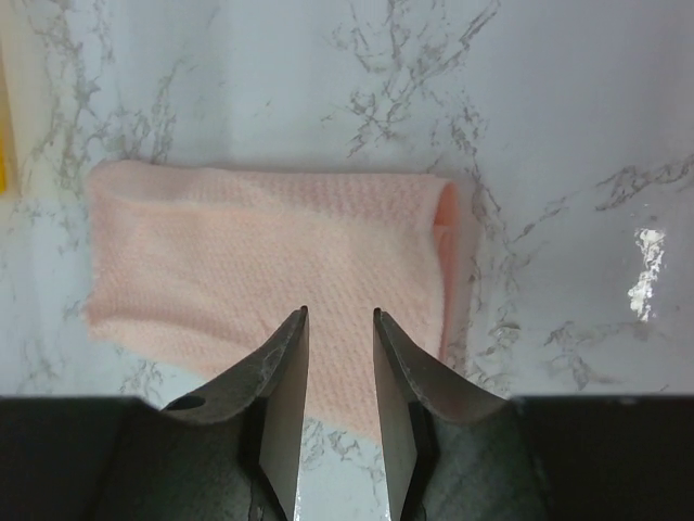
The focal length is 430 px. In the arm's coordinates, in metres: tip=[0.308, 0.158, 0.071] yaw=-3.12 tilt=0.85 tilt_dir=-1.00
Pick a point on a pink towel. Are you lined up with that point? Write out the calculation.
Pink towel: pixel (208, 254)
Going straight down, the gripper lands at: (396, 290)
Offset right in the image ≈ -0.120 m
Offset up in the image ≈ 0.009 m
Image right, in the arm's axes = (cos(yaw), sin(yaw)) = (cos(-3.12), sin(-3.12)) = (-1.000, -0.022)
Image up, in the arm's axes = (-sin(yaw), cos(yaw)) = (0.022, -1.000)
Move = offset right * image right + offset up * image up = -0.120 * (-1.000, -0.022) + 0.009 * (0.022, -1.000) = (0.120, -0.006) m
New position = tip + move = (0.308, 0.158) + (0.120, -0.006) = (0.428, 0.152) m
Distance to move = sqrt(0.120^2 + (-0.006)^2) = 0.120 m
Lined up (within 0.02 m)? 0.120 >= 0.02, so no
